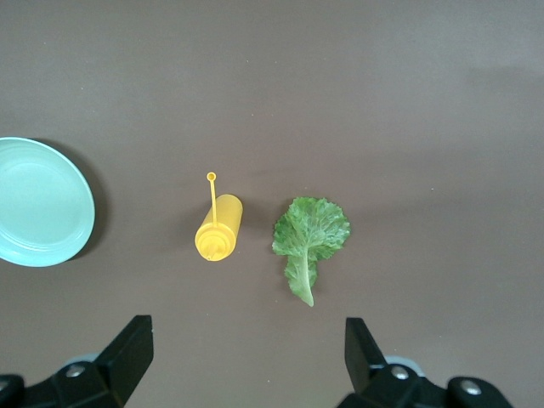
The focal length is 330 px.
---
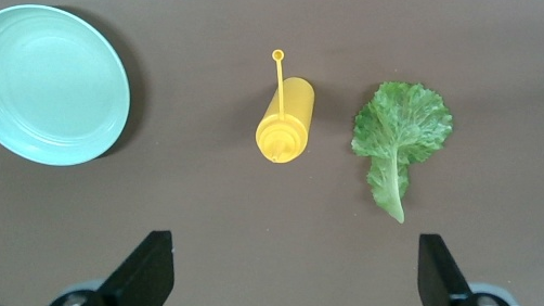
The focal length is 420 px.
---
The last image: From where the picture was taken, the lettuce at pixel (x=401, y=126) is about 507 millimeters away.
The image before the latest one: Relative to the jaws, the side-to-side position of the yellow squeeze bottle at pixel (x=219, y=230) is 50 millimeters left.
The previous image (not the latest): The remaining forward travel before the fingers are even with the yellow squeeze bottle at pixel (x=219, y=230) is 212 millimeters.
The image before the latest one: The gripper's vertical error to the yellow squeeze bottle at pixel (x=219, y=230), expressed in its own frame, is 8 millimeters up.
